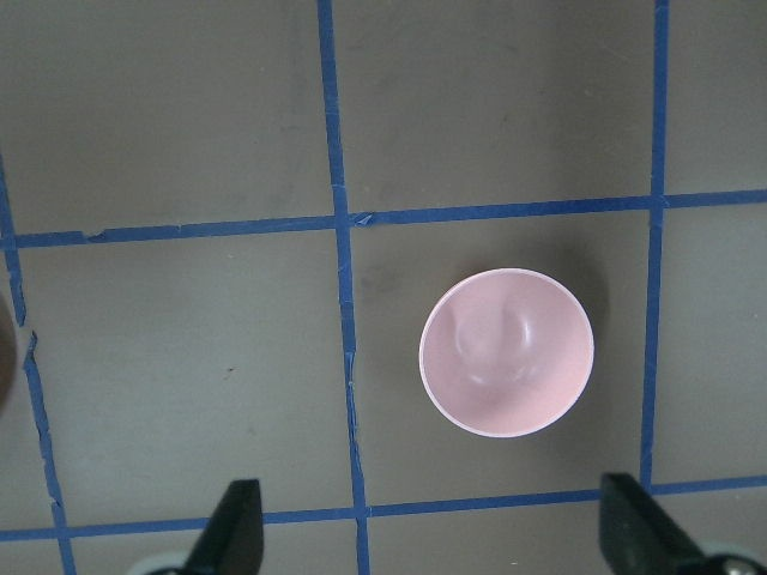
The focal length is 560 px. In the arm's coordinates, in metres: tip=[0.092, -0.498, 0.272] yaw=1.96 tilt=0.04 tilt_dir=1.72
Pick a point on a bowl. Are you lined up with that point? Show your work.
Bowl: pixel (506, 351)
Going straight down, the gripper lands at: (391, 326)
Offset right in the picture ≈ 0.086 m
Offset up in the picture ≈ -0.021 m
Picture right, in the arm's axes = (cos(yaw), sin(yaw)) = (cos(1.96), sin(1.96)) = (-0.379, 0.925)
Picture up, in the arm's axes = (-sin(yaw), cos(yaw)) = (-0.925, -0.379)
Move = offset right × picture right + offset up × picture up = 0.086 × (-0.379, 0.925) + (-0.021) × (-0.925, -0.379) = (-0.013, 0.088) m
Goal = tip + move = (0.092, -0.498) + (-0.013, 0.088) = (0.079, -0.410) m
Length of the move = √((-0.013)² + 0.088²) = 0.089 m
Lined up (within 0.02 m)? 0.089 ≥ 0.02, so no
